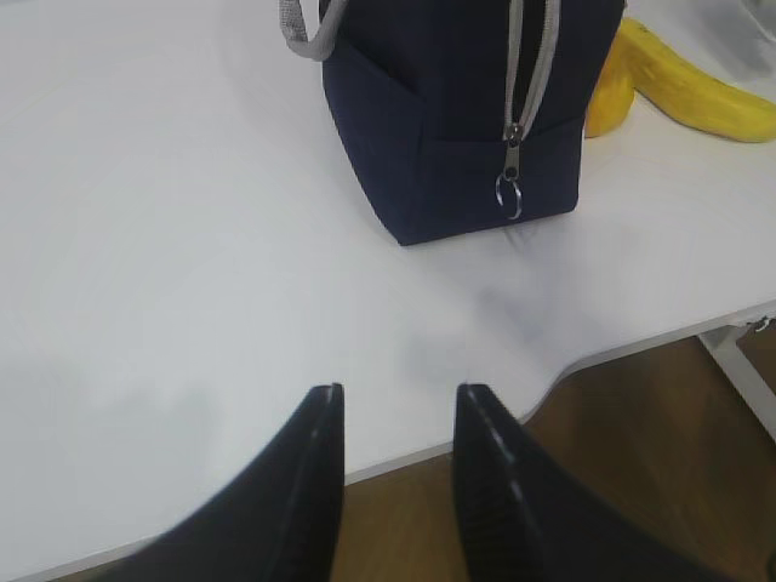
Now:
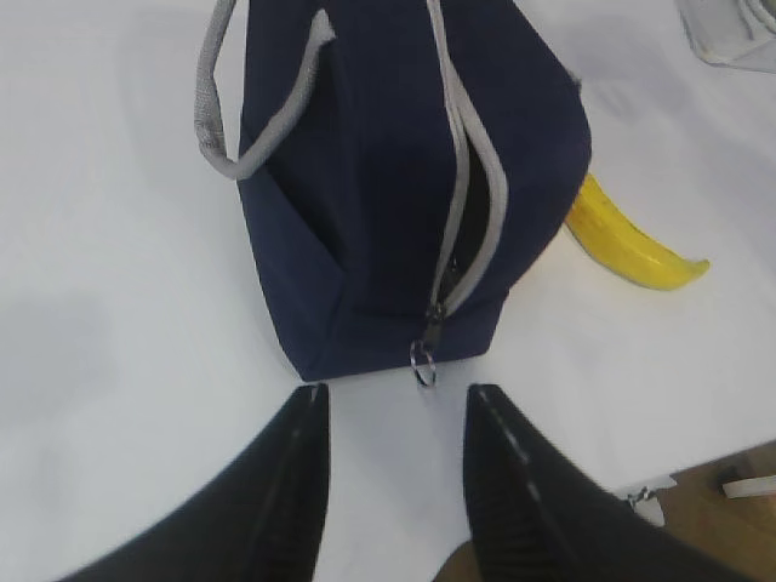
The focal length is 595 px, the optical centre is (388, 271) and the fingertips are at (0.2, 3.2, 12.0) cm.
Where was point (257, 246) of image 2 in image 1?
[345, 131]
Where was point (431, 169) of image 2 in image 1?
out of view
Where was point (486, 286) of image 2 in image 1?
[558, 99]
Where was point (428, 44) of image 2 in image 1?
out of view
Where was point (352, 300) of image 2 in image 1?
[432, 130]
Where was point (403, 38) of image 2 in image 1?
out of view
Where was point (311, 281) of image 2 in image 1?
[394, 129]
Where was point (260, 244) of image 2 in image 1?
[347, 126]
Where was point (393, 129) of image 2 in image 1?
out of view
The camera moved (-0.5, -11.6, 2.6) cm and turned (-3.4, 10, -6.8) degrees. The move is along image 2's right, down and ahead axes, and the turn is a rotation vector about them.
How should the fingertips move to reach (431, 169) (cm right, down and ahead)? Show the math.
In image 1: out of view, so can't triangulate
Depth ~ 23.8 cm
Right of the camera = (x - centre x) * depth / focal length = (431 - 388) * 23.8 / 595 = 1.7 cm
Down from the camera = (y - centre y) * depth / focal length = (169 - 271) * 23.8 / 595 = -4.1 cm
From the fingertips = (right, down, depth) - fingertips = (1.7, -4.1, 23.8) - (0.2, 3.2, 12.0) = (1.5, -7.3, 11.8) cm
Between the fingers? no
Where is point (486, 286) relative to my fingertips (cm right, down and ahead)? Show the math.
In image 1: (558, 99)
Lens distortion: small
Without the rotation = (558, 99) rotated by (3.4, -10, 6.8) degrees = (473, 82)
Disparity in y = 82 - 286 = -204 px
Pixels from centre = 82 - 271 = -189 px
Depth = (focal length * move down - pixels from centre * move ahead) / disparity = (595 * (-11.6) - (-189) * 2.6) / (-204) = (-6902 - (-491.4)) / (-204) = -6410.6 / (-204) = 31.4 cm
Right of the camera = (x - centre x) * depth / focal length = (486 - 388) * 31.4 / 595 = 5.2 cm
Down from the camera = (y - centre y) * depth / focal length = (286 - 271) * 31.4 / 595 = 0.8 cm
From the fingertips = (right, down, depth) - fingertips = (5.2, 0.8, 31.4) - (0.2, 3.2, 12.0) = (5.0, -2.4, 19.4) cm
Between the fingers? no
